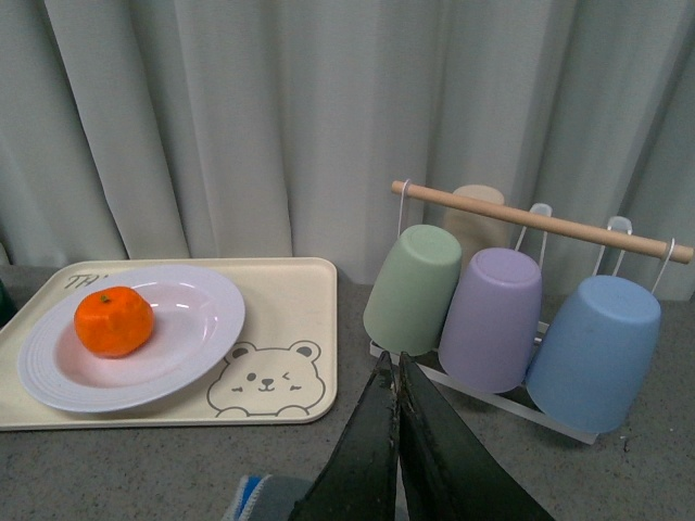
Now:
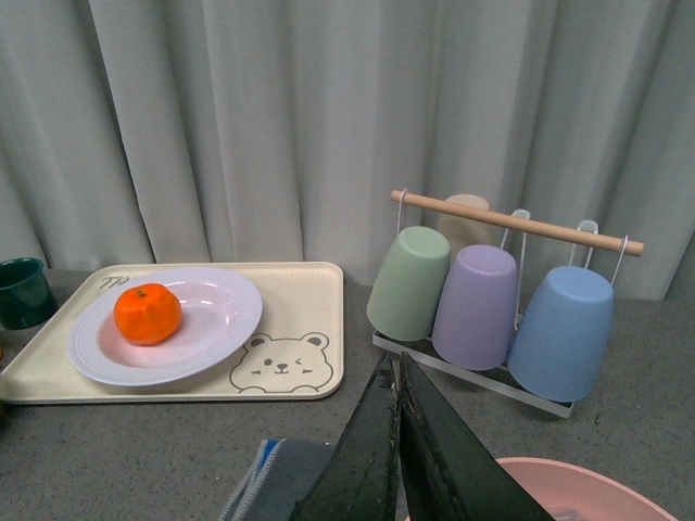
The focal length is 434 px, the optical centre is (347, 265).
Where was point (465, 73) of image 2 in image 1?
[477, 44]
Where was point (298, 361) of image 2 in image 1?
[285, 376]
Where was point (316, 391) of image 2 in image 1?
[306, 413]
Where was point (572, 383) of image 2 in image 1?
[606, 413]
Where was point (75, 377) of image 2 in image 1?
[27, 398]
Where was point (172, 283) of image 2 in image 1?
[143, 284]
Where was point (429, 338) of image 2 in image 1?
[435, 350]
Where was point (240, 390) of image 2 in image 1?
[219, 411]
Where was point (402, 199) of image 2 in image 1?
[404, 191]
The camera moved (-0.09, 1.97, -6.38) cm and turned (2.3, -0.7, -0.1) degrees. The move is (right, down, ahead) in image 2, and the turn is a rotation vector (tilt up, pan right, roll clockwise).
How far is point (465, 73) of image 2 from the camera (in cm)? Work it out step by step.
Match in image 1: (477, 44)
Lens distortion: small
With the camera's turn undone = (477, 44) rotated by (-2.3, 0.7, 0.1) degrees = (481, 65)
Disparity in x = 481 − 465 = 16 px
Pixels from centre = 481 − 347 = 134 px
Depth = (focal length × move right − pixels from centre × move ahead) ÷ disparity = (434 × (-0.09) − 134 × (-6.38)) ÷ 16 = (-39.06 − (-854.92)) ÷ 16 = 815.86 ÷ 16 = 51.0 cm
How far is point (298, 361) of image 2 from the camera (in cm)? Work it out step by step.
Match in image 1: (285, 376)
Lens distortion: small
With the camera's turn undone = (285, 376) rotated by (-2.3, 0.7, 0.1) degrees = (290, 394)
Disparity in y = 394 − 361 = 33 px
Pixels from centre = 394 − 265 = 129 px
Depth = (focal length × move down − pixels from centre × move ahead) ÷ disparity = (434 × 1.97 − 129 × (-6.38)) ÷ 33 = (854.98 − (-823.02)) ÷ 33 = 1678 ÷ 33 = 50.8 cm
